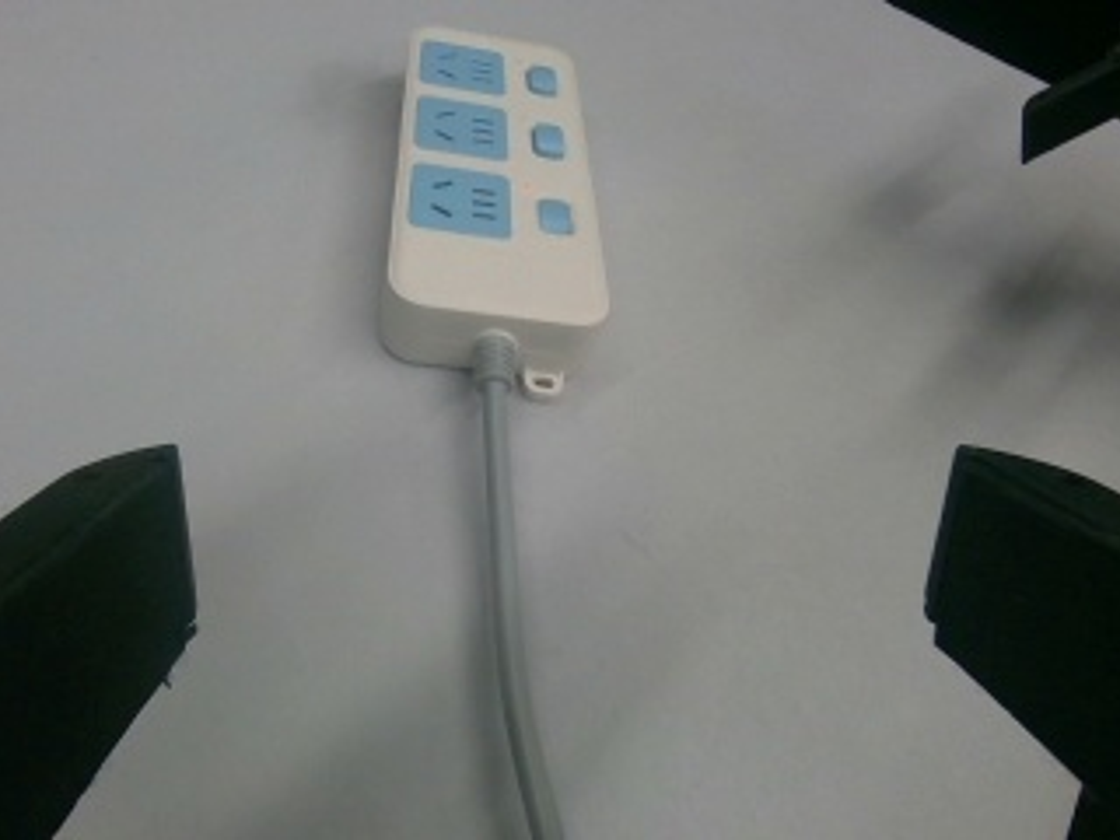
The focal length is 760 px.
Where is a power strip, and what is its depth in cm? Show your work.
Pixel: (498, 246)
Opposite edges: (396, 202), (598, 224)
Apparent size = sqrt((598 - 396)^2 + (224 - 202)^2) = 203 px
Physical size ≈ 7.0 cm
Distance = focal length * physical size / apparent size = 760 * 7.0 / 203 = 26.2 cm
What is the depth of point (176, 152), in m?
0.29
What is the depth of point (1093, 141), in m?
0.44
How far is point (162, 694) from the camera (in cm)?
17.8
